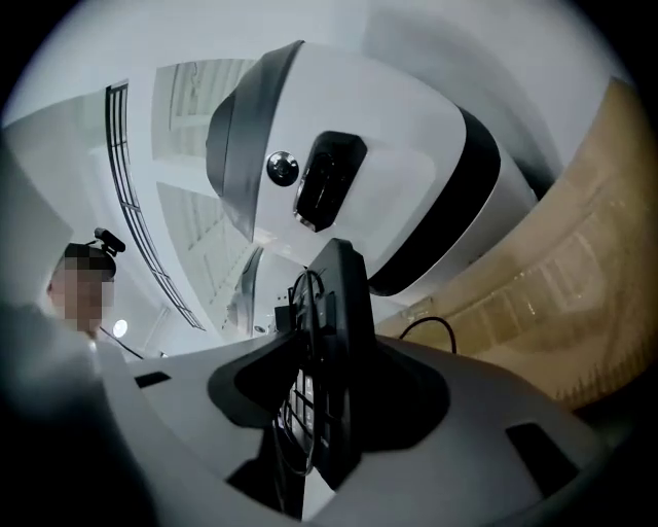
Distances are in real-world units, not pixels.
1. Tell me the distance between the point at x=413, y=220 and the point at x=458, y=148. Tell me briefly.
It comes to 143 mm.
2. Please report the distance between the lens and the point at x=398, y=132. Tell me briefly.
Estimated at 172 mm.
3. What's the range from the camera to the point at x=283, y=287? Tell me briefly.
Somewhere near 606 mm.
4. i need the depth for the point at x=413, y=220
Tell me briefly.
Maybe 246 mm.
5. From where this photo was taken, how far away is the point at x=451, y=157? Tell me briefly.
Looks like 179 mm.
6. How far away does the point at x=404, y=184 sit from the point where this was shot? Tell me briefly.
214 mm from the camera.
7. Tell me the distance from the viewpoint to the point at x=458, y=148. Tell me briefly.
Maybe 171 mm.
8. Work out how far the point at x=398, y=132 is from the point at x=283, y=287. Tell me briefly.
approx 595 mm
